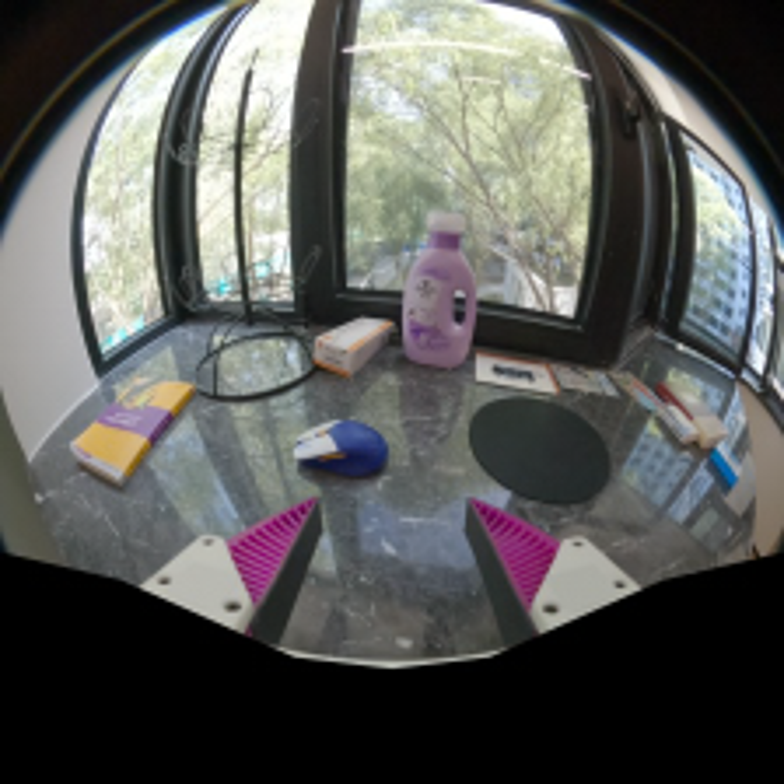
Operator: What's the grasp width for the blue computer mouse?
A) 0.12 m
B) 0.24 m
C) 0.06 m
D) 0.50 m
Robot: C
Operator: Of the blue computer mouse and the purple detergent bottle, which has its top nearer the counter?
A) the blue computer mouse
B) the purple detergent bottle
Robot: A
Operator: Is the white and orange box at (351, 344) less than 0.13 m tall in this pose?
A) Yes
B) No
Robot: A
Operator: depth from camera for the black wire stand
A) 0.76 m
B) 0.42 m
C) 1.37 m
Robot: A
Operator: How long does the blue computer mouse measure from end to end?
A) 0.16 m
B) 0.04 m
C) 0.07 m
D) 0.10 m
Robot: D
